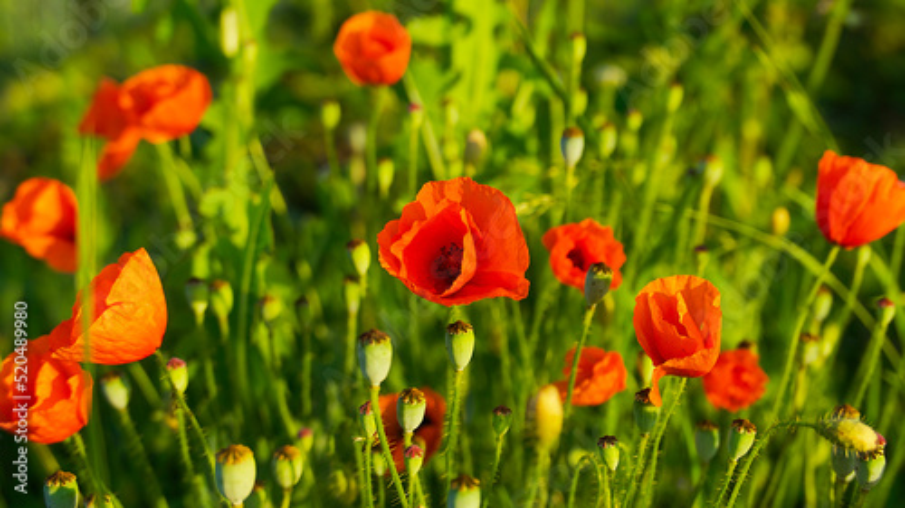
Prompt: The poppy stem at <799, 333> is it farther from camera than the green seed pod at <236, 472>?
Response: Yes

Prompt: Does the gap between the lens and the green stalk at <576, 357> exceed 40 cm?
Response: Yes

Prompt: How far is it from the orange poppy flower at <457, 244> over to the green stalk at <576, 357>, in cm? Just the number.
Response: 6.0

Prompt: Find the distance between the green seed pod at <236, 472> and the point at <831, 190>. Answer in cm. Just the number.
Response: 24.8

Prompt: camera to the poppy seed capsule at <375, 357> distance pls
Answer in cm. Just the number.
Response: 44.6

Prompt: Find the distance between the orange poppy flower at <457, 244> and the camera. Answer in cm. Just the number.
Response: 49.2

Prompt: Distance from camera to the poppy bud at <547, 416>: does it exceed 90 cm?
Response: No

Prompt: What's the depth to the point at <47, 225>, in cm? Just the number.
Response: 62.0

